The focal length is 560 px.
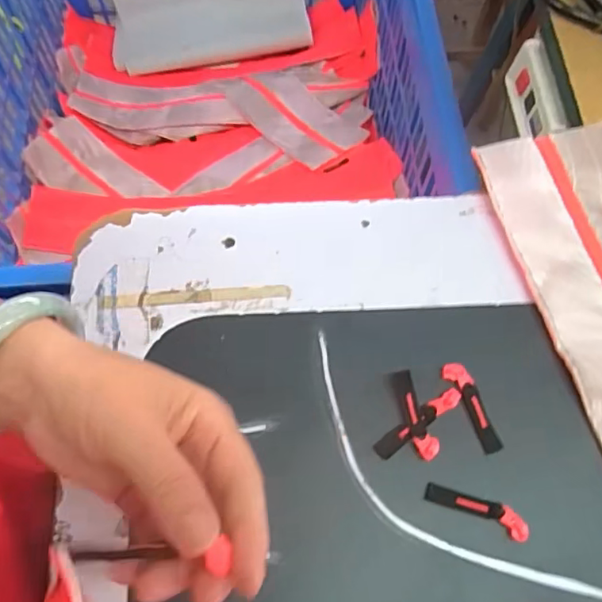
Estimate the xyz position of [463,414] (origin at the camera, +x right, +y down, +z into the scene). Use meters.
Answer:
(0.110, 0.077, 0.373)

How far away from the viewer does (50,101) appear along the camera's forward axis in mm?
981

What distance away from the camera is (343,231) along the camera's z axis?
426 millimetres

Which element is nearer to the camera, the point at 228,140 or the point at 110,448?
the point at 110,448

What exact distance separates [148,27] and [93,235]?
830mm

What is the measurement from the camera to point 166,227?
42.2 cm

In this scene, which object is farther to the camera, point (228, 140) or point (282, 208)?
point (228, 140)

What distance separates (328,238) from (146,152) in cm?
70.6

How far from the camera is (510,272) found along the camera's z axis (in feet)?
1.357

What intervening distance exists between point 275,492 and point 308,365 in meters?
0.087

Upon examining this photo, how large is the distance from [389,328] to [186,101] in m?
0.816

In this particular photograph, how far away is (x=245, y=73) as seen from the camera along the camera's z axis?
108.1 cm

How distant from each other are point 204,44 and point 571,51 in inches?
30.87

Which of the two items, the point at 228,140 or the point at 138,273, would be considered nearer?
the point at 138,273

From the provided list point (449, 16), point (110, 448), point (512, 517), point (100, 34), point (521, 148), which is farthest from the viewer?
point (449, 16)

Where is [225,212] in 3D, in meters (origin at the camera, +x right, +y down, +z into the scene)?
(-0.056, -0.066, 0.431)

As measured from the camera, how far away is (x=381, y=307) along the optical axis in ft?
1.333

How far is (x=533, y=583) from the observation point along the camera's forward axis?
1.102 feet

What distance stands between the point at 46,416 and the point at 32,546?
0.578ft

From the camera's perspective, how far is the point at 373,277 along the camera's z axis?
41.2 centimetres

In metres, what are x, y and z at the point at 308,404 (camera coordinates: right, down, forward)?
(0.005, 0.069, 0.373)

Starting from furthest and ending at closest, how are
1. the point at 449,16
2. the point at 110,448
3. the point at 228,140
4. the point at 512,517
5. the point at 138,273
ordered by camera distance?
1. the point at 449,16
2. the point at 228,140
3. the point at 138,273
4. the point at 512,517
5. the point at 110,448

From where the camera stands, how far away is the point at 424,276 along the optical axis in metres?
0.413
